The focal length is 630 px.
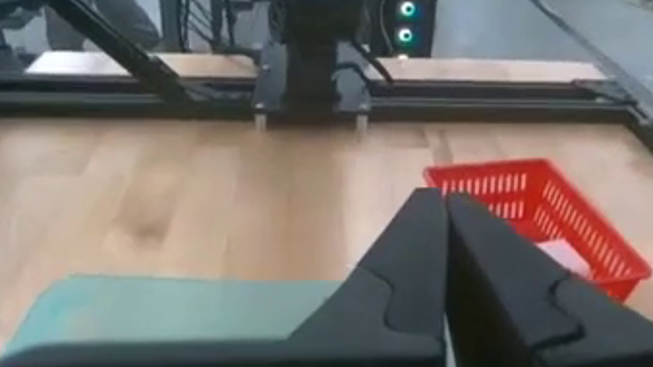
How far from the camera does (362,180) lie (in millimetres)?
603

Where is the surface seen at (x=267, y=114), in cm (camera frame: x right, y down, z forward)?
(-6.1, -7.4, 67.6)

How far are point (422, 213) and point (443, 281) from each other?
0.021 m

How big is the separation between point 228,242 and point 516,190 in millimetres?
243

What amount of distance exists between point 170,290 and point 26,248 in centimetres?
18.8

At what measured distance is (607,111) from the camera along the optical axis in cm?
71.8

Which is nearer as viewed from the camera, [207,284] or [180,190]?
[207,284]

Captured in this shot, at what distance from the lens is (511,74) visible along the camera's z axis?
2.641ft

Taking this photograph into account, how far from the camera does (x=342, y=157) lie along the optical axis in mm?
639

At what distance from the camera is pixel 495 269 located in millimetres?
78

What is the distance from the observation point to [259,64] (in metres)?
0.814

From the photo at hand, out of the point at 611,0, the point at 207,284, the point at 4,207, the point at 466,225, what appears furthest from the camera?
the point at 611,0

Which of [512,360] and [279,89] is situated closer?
[512,360]

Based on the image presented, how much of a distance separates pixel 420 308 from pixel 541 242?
47.9cm

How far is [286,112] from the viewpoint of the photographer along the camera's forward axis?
67.6 centimetres

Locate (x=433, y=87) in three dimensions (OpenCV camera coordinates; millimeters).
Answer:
(131, -117, 751)

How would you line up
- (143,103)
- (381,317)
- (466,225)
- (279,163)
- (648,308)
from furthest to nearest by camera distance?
(143,103) → (279,163) → (648,308) → (466,225) → (381,317)

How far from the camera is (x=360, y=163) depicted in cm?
63.2

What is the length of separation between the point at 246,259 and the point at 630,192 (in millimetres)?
374

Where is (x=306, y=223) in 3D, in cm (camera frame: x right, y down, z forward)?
(-1.6, 3.3, 54.3)

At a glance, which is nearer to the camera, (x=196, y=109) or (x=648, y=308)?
(x=648, y=308)

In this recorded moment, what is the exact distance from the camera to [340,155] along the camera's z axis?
0.642 meters

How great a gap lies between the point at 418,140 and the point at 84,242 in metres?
0.342
